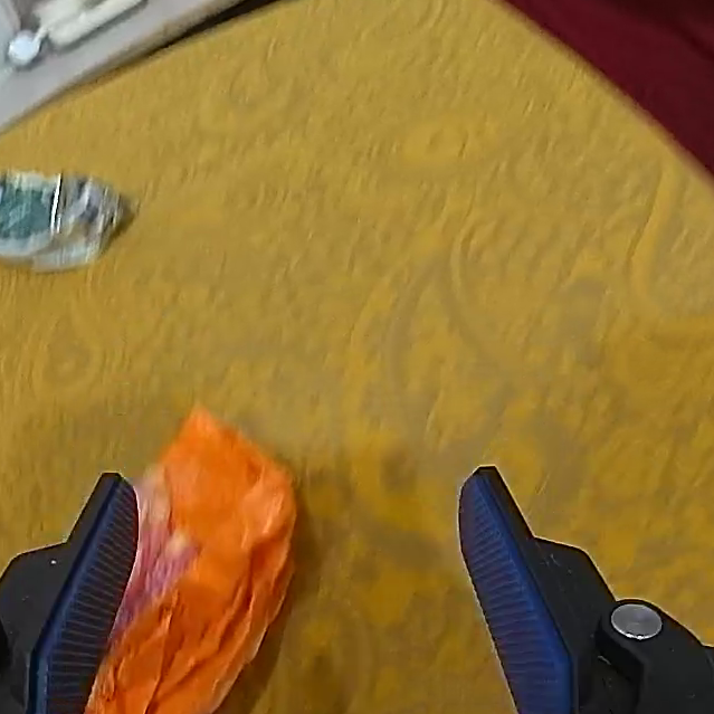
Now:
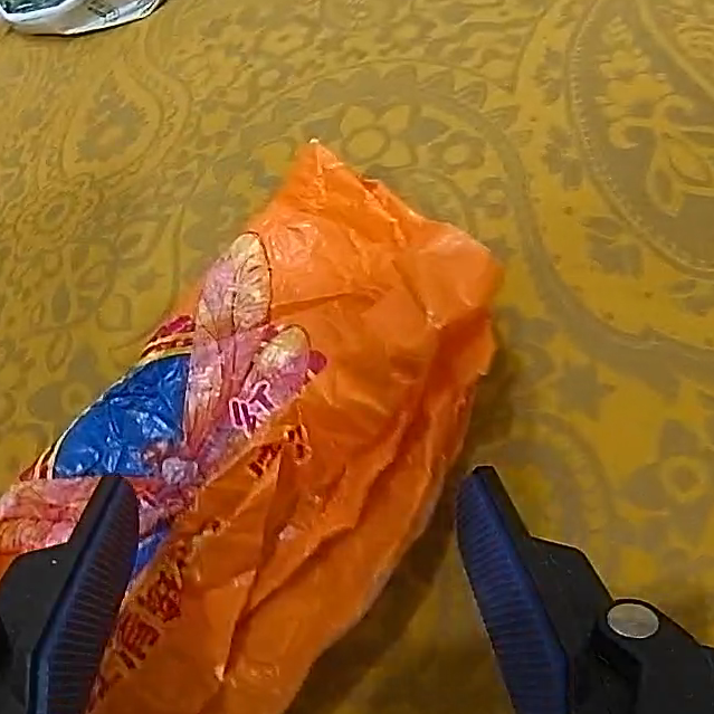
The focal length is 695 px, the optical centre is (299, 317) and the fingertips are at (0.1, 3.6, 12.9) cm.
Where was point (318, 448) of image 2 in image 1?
[194, 607]
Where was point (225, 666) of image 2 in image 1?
out of view
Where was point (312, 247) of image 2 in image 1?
[195, 477]
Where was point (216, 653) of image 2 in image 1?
out of view
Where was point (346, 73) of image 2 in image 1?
[233, 333]
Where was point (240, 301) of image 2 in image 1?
[154, 507]
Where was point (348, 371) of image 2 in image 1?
[211, 560]
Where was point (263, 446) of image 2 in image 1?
[161, 606]
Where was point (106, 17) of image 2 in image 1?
[62, 258]
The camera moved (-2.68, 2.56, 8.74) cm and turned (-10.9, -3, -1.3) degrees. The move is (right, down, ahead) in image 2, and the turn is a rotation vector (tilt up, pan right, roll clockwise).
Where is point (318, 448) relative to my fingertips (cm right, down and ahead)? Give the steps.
Match in image 1: (194, 607)
Lens distortion: too large to triangulate
Estimated depth ≈ 12.4 cm
Right of the camera = (x - centre x) * depth / focal length = (318 - 299) * 12.4 / 695 = 0.3 cm
Down from the camera = (y - centre y) * depth / focal length = (448 - 317) * 12.4 / 695 = 2.3 cm
Offset = (right, down, depth) - fingertips = (0.3, 2.3, 12.4) - (0.1, 3.6, 12.9) = (0.2, -1.3, -0.5) cm
Is that point where the fingertips would close? maybe
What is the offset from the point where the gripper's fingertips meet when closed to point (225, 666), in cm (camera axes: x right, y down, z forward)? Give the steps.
Match in image 1: out of view, so can't triangulate
Estimated depth ≈ 10.9 cm
Right of the camera ≈ -1.3 cm
Down from the camera ≈ 6.1 cm
Offset = (right, down, depth) - fingertips = (-1.3, 6.1, 10.9) - (0.1, 3.6, 12.9) = (-1.4, 2.5, -2.0) cm
Is that point where the fingertips would close? no
